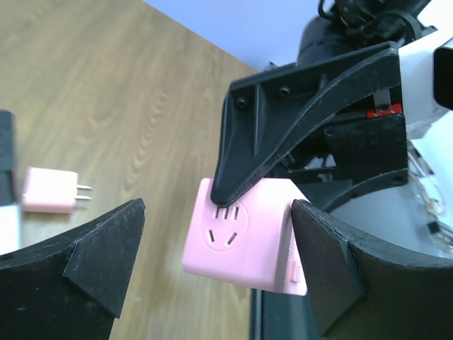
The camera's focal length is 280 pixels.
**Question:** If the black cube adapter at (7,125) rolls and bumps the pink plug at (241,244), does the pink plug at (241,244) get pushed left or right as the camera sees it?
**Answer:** right

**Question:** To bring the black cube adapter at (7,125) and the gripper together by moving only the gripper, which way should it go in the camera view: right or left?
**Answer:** left

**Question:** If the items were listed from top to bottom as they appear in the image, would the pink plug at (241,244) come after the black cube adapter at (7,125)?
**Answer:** yes

